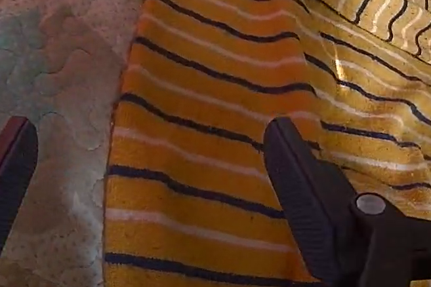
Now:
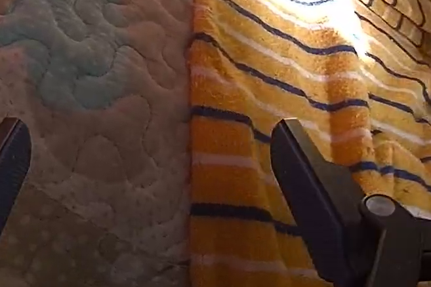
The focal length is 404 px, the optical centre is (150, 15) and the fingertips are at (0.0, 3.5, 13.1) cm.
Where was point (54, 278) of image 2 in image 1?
out of view
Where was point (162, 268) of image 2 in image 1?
out of view
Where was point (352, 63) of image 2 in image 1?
[307, 102]
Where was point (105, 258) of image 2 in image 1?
out of view
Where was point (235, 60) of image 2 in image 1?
[165, 114]
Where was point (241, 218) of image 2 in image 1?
[147, 268]
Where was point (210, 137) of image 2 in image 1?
[123, 195]
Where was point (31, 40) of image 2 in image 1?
out of view
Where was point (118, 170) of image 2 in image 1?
[37, 223]
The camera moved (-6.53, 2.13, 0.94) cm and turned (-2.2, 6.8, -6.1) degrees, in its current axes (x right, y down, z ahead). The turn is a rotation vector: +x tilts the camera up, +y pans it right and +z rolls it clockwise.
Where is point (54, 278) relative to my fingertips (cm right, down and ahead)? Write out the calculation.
In image 1: out of view, so can't triangulate
Depth by eye ≈ 12.2 cm
Right of the camera ≈ -3.5 cm
Down from the camera ≈ 9.6 cm
Offset = (right, down, depth) − fingertips = (-3.5, 9.6, 12.2) − (0.0, 3.5, 13.1) = (-3.5, 6.1, -0.9) cm
Would closing now pinch that exact spot? no
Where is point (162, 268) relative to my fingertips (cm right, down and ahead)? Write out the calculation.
In image 1: out of view, so can't triangulate
Depth by eye ≈ 13.7 cm
Right of the camera ≈ 0.5 cm
Down from the camera ≈ 10.0 cm
Offset = (right, down, depth) − fingertips = (0.5, 10.0, 13.7) − (0.0, 3.5, 13.1) = (0.5, 6.5, 0.6) cm
Would closing now pinch that exact spot? no
